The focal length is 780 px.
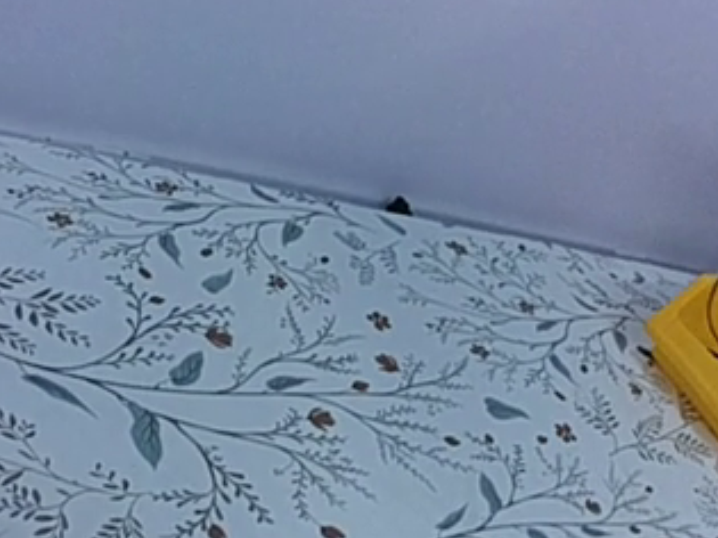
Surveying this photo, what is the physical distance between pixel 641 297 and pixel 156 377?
478 millimetres

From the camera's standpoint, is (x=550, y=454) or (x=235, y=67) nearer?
(x=550, y=454)

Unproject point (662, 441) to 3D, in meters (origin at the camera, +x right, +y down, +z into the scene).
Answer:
(0.217, 0.125, 0.521)

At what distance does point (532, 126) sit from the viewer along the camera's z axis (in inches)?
26.09

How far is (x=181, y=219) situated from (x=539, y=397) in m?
0.267

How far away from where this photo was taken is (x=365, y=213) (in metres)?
0.611

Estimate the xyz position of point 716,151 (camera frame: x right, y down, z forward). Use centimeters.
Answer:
(37.2, -11.9, 74.3)

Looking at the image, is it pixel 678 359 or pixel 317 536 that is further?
pixel 678 359

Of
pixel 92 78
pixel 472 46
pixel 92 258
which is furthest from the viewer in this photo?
pixel 472 46

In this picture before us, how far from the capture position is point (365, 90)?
59.7 centimetres

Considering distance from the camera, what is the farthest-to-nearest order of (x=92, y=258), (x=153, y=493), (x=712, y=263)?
(x=712, y=263)
(x=92, y=258)
(x=153, y=493)

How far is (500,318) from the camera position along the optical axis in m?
0.567

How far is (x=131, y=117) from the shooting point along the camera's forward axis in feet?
1.837

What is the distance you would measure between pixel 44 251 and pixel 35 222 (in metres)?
0.030

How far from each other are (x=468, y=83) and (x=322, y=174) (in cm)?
14.2

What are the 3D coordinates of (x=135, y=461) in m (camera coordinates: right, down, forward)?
(-0.103, 0.090, 0.343)

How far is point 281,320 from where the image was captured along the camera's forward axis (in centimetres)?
46.9

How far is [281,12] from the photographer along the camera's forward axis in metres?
0.538

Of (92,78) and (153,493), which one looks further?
(92,78)

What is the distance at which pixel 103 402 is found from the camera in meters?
0.362

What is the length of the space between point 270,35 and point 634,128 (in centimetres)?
36.0

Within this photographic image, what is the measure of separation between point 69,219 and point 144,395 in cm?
14.4

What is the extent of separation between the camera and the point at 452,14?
57.4 cm
